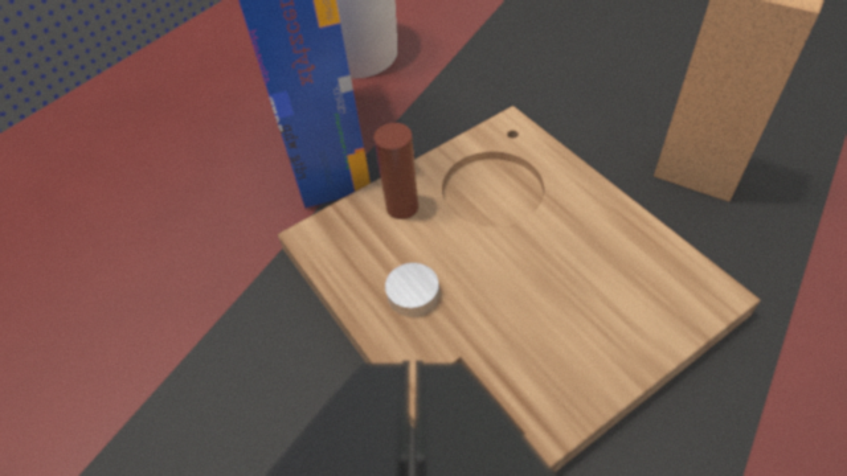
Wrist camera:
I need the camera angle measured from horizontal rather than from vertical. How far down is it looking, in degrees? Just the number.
52

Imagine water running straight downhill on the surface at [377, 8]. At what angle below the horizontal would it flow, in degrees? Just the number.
88

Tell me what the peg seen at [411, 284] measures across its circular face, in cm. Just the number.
2.3

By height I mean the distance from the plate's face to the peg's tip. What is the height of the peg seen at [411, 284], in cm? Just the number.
0.8

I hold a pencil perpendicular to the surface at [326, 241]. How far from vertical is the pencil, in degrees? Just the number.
0

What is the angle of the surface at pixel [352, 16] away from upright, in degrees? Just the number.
2

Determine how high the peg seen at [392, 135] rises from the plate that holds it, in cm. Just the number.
4.8

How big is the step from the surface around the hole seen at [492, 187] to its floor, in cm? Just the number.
0.6

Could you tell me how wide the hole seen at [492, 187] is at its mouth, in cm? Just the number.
5.2

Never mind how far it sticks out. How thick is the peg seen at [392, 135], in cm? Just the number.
1.7

